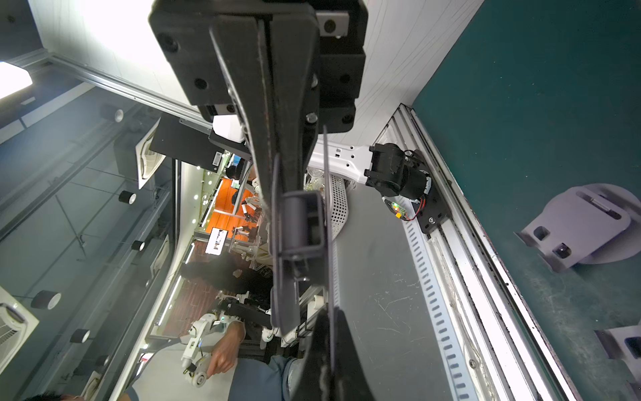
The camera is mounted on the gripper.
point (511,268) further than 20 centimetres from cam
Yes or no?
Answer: Yes
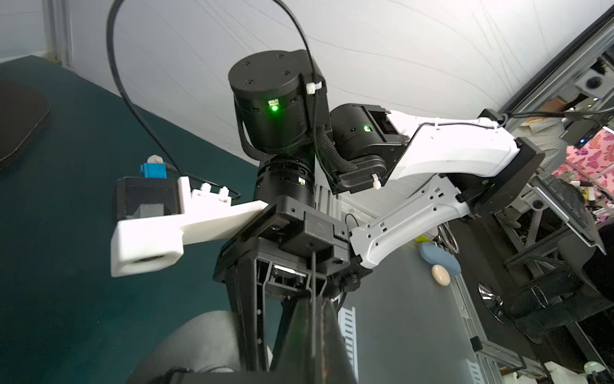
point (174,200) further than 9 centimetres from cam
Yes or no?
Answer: Yes
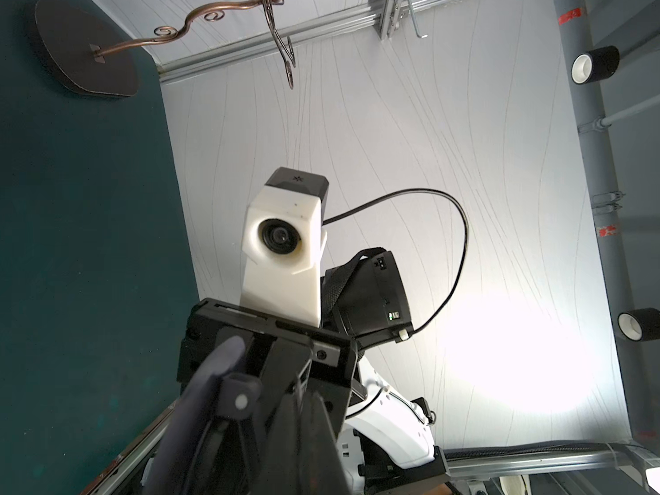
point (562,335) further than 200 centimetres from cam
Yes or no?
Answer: No
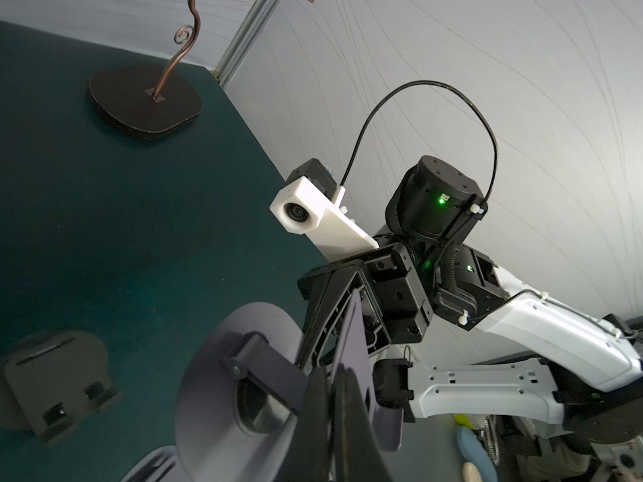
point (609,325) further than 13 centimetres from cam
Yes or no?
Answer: Yes
